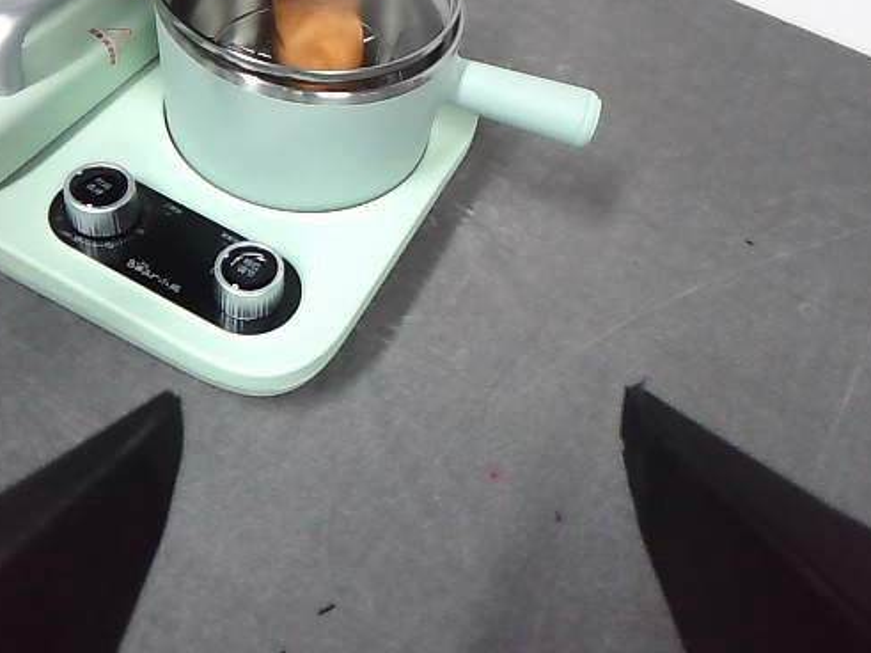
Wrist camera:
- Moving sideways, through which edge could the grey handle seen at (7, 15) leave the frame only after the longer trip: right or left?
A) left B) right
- B
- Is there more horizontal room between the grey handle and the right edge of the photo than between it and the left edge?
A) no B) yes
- B
